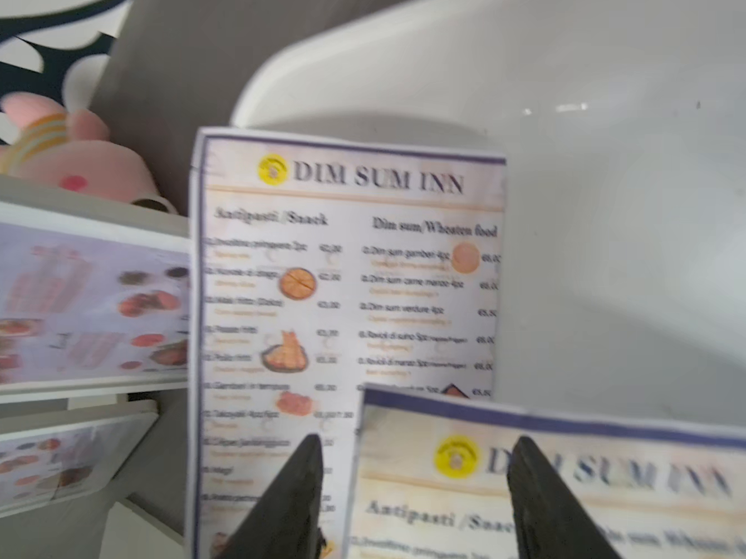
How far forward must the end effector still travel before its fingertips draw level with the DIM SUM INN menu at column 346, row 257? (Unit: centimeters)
8.6 cm
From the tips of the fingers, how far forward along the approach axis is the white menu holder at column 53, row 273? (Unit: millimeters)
72 mm
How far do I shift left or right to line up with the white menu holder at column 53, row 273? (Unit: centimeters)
16.0 cm left
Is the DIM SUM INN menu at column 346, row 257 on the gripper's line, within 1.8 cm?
no
